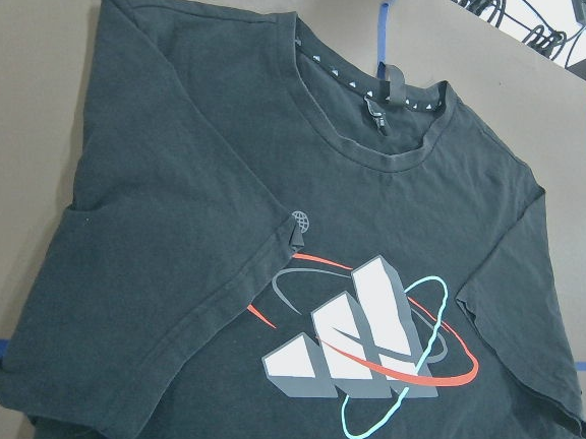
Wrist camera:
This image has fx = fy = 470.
the point at (579, 195) observed depth ... 24 inches
camera range to the point at (37, 256) ... 11 inches
the point at (235, 1) depth ... 15 inches
nearer the camera, the point at (186, 42) or the point at (574, 139) ... the point at (186, 42)
range to the point at (182, 385) ... 12 inches
the point at (339, 382) depth ... 14 inches
